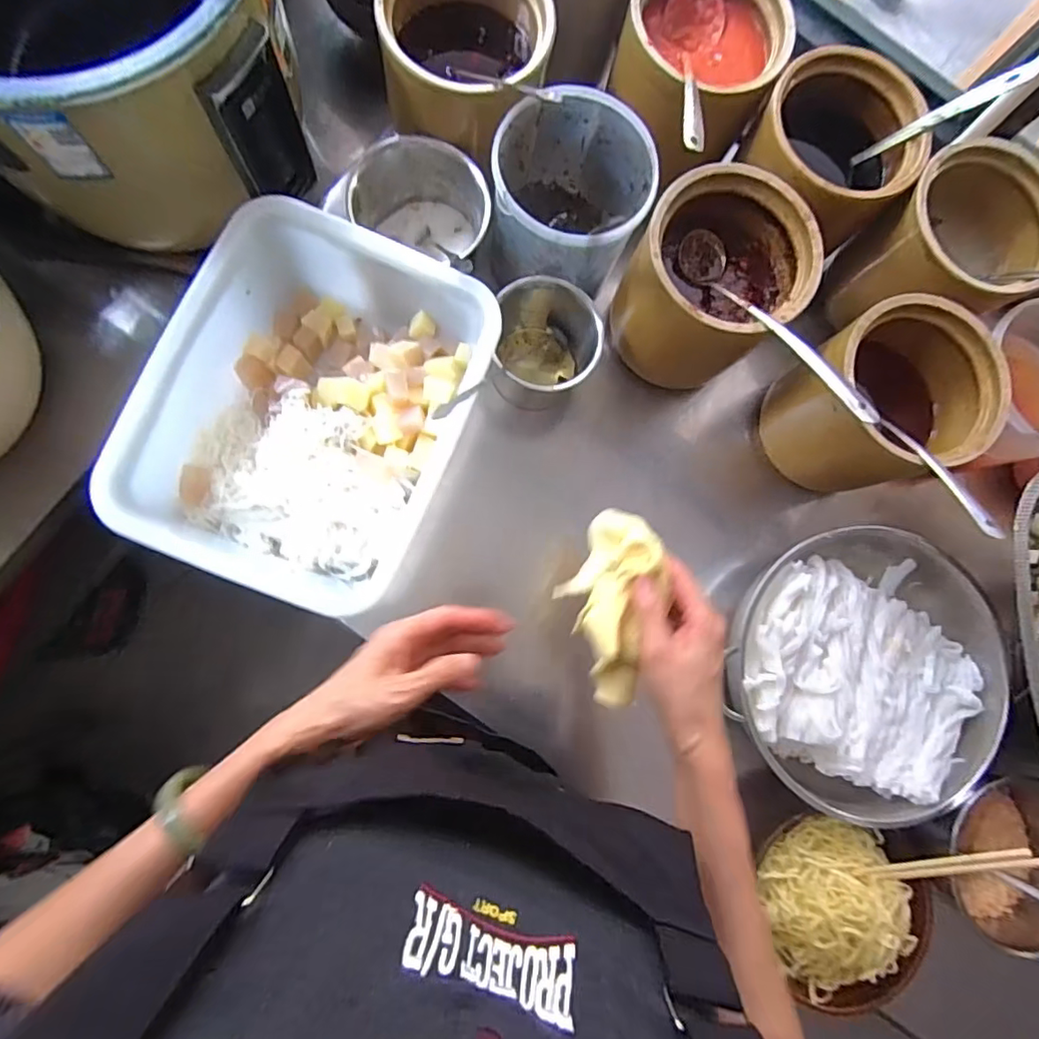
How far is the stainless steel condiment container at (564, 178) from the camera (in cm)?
57.6
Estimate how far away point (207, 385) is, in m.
0.493
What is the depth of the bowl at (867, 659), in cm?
59.0
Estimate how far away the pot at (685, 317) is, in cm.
57.2
